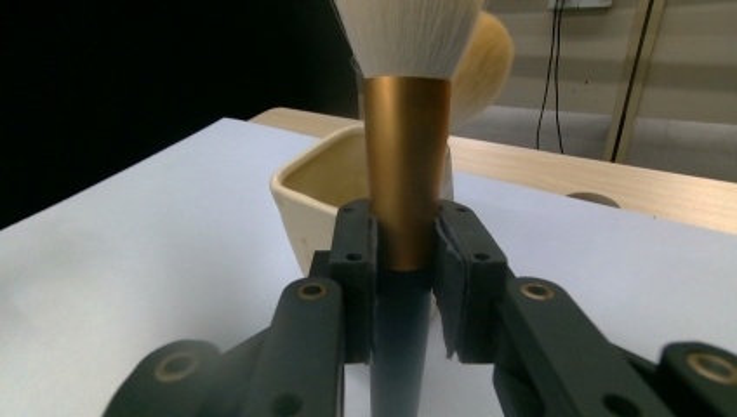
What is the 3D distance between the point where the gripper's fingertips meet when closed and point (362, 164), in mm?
150

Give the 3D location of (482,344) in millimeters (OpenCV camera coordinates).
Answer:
(23, 27, 74)

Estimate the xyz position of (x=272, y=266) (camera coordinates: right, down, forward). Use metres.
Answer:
(-0.079, 0.049, 0.314)

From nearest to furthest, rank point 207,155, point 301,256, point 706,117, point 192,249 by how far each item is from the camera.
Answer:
point 301,256 < point 192,249 < point 207,155 < point 706,117

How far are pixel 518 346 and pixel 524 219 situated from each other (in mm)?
268

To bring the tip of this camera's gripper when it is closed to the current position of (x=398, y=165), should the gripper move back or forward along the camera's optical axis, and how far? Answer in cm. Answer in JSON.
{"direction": "back", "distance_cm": 3.8}

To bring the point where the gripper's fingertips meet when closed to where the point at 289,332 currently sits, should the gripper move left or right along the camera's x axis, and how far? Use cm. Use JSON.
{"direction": "left", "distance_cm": 2.1}

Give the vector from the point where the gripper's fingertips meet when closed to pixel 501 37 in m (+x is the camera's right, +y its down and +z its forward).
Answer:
(0.048, -0.079, 0.047)

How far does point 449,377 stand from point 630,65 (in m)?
1.333

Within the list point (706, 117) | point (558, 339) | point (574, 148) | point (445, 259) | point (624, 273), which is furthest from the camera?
point (574, 148)

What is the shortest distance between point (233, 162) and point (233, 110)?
0.693 m

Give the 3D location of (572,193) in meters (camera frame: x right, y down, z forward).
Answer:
(0.193, -0.013, 0.355)

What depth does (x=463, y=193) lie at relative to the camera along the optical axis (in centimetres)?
34.9

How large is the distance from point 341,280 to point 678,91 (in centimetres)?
146.9

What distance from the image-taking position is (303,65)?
3.958 feet

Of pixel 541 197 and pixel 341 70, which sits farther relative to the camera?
pixel 341 70

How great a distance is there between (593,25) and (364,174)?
124.5 cm

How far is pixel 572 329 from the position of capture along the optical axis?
57 millimetres

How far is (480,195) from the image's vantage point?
343 millimetres

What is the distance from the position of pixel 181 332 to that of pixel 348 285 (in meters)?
0.254

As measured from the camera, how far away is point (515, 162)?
1.348 ft

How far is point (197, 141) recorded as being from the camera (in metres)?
0.567

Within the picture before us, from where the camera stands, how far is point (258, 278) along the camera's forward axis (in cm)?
30.5

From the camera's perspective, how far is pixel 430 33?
0.225 ft

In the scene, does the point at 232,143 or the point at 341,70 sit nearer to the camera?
the point at 232,143

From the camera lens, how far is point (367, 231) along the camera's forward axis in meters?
0.077

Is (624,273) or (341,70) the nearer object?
(624,273)
